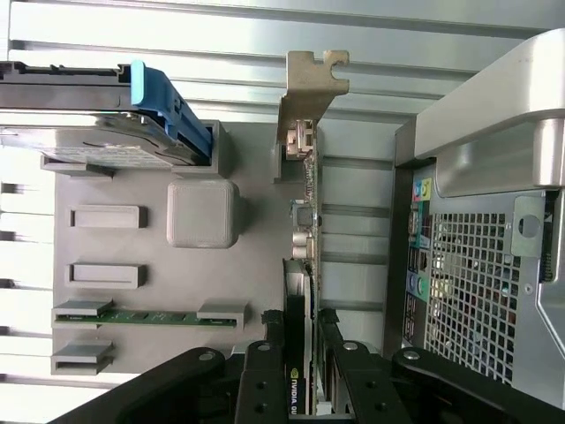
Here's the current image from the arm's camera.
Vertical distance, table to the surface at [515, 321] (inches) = 5
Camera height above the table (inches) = 11
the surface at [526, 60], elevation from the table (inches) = 6
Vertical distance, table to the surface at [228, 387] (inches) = 7
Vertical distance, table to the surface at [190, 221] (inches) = 6
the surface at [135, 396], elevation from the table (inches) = 8
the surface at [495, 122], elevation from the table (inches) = 5
